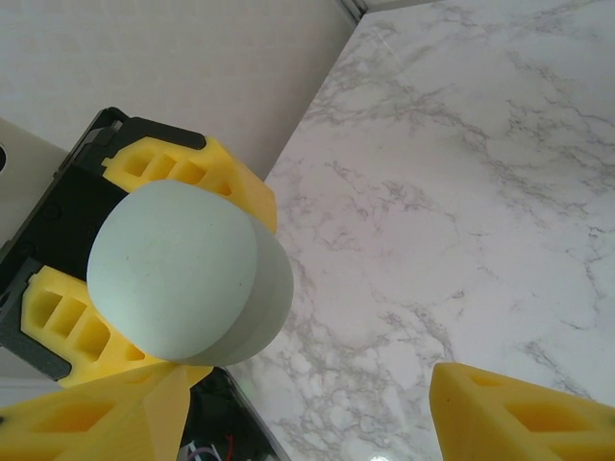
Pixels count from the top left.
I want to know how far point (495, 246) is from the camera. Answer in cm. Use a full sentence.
Point (495, 246) appears at a camera distance of 40 cm.

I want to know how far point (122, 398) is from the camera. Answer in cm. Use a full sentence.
Point (122, 398) appears at a camera distance of 7 cm.

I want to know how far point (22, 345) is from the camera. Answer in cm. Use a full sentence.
Point (22, 345) appears at a camera distance of 11 cm.

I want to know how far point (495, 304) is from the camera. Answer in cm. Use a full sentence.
Point (495, 304) appears at a camera distance of 38 cm.

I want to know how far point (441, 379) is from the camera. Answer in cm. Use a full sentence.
Point (441, 379) appears at a camera distance of 9 cm.

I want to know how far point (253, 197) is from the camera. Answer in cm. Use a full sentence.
Point (253, 197) appears at a camera distance of 12 cm.

